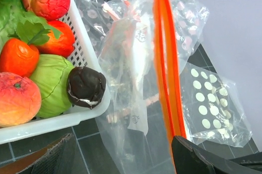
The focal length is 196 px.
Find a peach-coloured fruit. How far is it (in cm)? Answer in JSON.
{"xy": [11, 98], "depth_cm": 20.8}
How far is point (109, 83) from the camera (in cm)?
30.0
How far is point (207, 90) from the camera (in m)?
0.599
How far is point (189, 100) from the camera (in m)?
0.547
